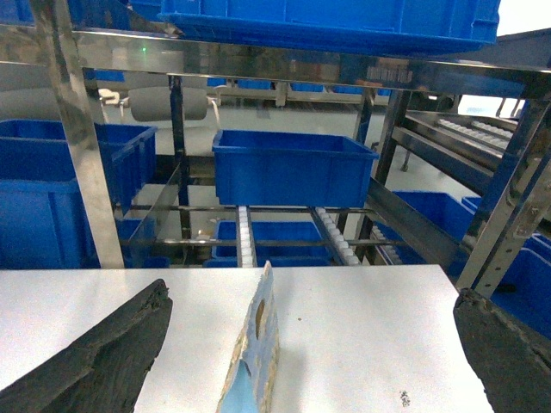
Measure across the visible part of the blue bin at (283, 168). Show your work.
True size ≈ 45.2 cm
Endpoints: (215, 167), (370, 170)
Size in the image = sqrt((370 - 215)^2 + (170 - 167)^2) = 155 px
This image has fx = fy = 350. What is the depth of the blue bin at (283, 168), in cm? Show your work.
Distance = focal length * true size / size in the image = 350 * 45.2 / 155 = 102.1 cm
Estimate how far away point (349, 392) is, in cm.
41.8
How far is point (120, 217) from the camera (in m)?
0.535
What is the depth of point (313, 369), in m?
0.439
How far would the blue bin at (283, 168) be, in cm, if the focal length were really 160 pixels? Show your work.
Distance = focal length * true size / size in the image = 160 * 45.2 / 155 = 46.7 cm
